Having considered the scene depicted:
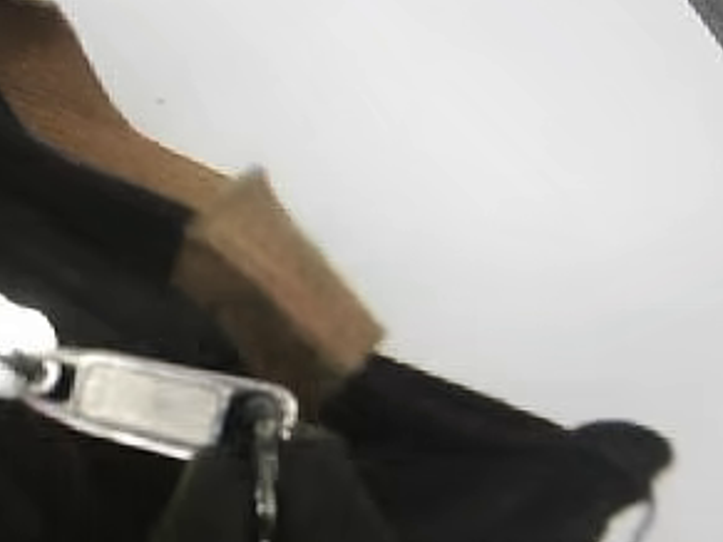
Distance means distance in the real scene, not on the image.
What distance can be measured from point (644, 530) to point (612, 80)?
5.50 inches

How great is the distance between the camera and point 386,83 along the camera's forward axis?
14.27 inches

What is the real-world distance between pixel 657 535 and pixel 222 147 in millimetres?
158

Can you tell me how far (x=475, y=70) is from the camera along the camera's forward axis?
0.372 meters

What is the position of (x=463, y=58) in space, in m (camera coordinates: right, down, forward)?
(0.031, -0.064, 0.373)

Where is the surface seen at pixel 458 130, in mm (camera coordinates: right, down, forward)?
(28, -41, 363)

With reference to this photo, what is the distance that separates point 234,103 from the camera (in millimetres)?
346

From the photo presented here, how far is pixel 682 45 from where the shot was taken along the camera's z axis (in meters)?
0.394

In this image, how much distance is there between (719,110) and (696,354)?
0.269ft

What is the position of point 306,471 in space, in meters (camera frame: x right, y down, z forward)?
(-0.005, 0.018, 0.110)

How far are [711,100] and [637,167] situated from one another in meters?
0.037

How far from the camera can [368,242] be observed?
13.43 inches

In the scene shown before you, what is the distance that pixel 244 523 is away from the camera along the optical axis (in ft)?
0.327

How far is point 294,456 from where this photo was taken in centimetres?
11.5

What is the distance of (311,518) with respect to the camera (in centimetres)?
10.1

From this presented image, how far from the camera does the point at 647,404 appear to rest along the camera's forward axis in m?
0.344
